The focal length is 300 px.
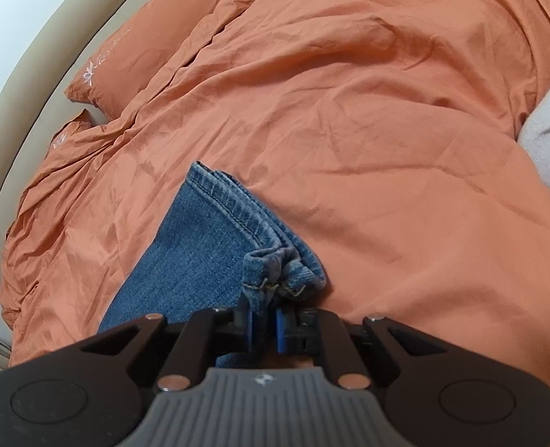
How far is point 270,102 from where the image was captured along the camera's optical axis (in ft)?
0.877

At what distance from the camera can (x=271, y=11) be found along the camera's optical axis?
43.1 centimetres

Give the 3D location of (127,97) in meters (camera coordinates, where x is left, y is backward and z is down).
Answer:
(0.489, -0.864, -0.418)

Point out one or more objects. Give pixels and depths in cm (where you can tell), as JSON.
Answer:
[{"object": "pants", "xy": [203, 249]}, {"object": "beige headboard", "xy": [36, 80], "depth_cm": 87.9}]

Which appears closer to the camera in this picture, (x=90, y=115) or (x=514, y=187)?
(x=514, y=187)

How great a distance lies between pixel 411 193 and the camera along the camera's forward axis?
13.4cm

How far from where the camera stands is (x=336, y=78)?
21.6 centimetres

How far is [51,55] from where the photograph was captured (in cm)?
86.7

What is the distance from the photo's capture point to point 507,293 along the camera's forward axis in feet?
0.277

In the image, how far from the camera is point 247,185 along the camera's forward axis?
22.4 cm

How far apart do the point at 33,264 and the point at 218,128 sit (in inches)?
36.85

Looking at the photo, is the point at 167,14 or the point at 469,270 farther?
the point at 167,14

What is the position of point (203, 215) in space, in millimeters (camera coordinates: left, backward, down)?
(46, -193, -5)

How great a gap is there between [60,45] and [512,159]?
144.2cm

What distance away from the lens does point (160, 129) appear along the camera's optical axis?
1.576 ft

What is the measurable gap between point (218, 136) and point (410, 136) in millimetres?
211

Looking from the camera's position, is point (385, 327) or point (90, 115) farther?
point (90, 115)

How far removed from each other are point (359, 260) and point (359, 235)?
1.3 cm
